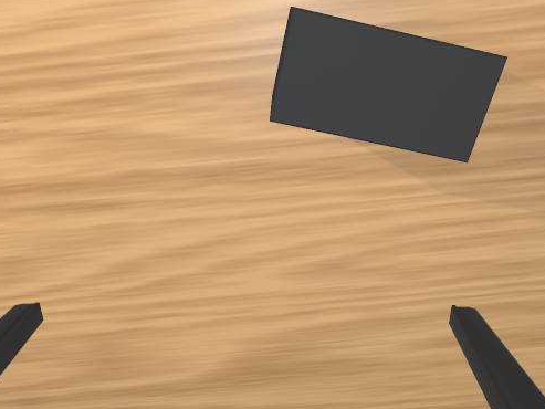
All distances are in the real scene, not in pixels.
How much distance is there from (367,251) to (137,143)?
15.6 cm

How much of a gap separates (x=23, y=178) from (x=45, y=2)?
0.336 feet

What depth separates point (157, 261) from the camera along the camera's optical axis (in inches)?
11.59

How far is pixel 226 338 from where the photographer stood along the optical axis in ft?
1.05

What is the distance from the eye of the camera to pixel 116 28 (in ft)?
0.78

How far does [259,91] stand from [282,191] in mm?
62

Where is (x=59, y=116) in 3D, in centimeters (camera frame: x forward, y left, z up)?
(25.7, 12.1, 5.0)

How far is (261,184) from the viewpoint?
0.27 meters

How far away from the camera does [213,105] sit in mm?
252

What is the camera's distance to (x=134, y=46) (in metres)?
0.24

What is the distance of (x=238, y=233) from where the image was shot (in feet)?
0.94

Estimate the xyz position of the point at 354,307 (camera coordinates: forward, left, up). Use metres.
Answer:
(0.307, -0.055, -0.070)

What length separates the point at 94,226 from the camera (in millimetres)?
285

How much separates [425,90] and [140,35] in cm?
15.0

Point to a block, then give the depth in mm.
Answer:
(383, 85), 183 mm
